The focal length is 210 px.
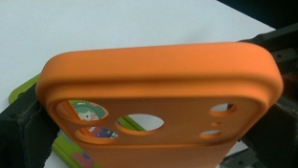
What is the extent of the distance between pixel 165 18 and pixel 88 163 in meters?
0.276

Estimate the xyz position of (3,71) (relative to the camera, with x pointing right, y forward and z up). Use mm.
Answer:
(-171, 226, 15)

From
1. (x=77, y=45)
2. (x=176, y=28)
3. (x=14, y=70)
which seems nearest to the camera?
(x=14, y=70)

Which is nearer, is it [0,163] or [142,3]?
[0,163]

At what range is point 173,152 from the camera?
99 millimetres

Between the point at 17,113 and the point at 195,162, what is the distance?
9.3cm

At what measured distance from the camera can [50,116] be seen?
8.0 centimetres

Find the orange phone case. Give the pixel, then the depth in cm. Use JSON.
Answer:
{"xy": [160, 103], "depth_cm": 6.4}

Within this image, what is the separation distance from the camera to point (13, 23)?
27.1 cm

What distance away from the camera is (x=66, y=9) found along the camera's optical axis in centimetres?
31.7

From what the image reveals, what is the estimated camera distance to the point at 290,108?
7.4 cm

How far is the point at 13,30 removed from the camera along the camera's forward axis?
10.37 inches

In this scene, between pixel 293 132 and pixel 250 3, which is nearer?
pixel 293 132

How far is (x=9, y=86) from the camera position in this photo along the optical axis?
0.714 ft

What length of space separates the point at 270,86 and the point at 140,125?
0.187m

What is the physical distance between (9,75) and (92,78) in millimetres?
222

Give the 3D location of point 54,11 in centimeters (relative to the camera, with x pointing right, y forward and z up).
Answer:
(-14.7, 30.6, 11.3)

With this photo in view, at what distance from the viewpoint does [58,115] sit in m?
0.072
